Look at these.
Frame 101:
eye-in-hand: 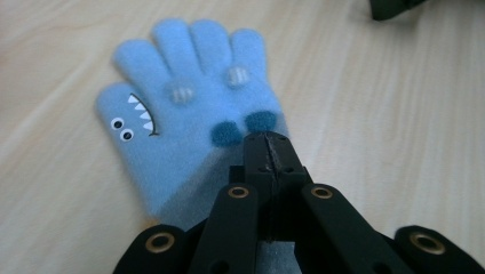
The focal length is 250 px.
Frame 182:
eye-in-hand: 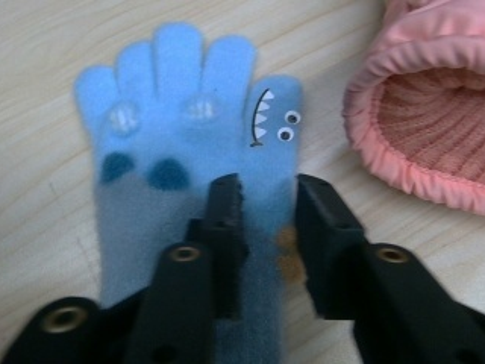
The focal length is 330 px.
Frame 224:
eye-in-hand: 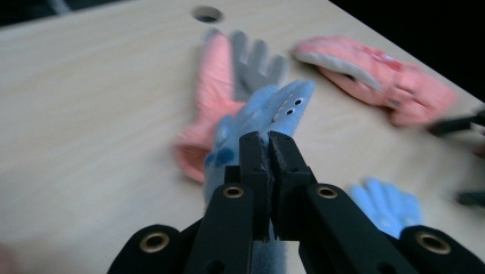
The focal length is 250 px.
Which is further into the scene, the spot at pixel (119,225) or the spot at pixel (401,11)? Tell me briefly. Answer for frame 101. The more distant is the spot at pixel (401,11).
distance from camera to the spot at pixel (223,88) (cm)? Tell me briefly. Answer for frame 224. I'd say 24.8cm.
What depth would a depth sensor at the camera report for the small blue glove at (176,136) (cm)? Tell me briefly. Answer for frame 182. Approximately 12.7cm.
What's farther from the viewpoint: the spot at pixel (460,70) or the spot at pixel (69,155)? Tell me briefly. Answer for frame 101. I think the spot at pixel (460,70).
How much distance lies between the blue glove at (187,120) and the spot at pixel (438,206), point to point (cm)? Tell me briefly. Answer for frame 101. They're about 13.4cm apart.
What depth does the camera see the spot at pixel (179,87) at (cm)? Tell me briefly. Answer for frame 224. It's 30.3cm away.
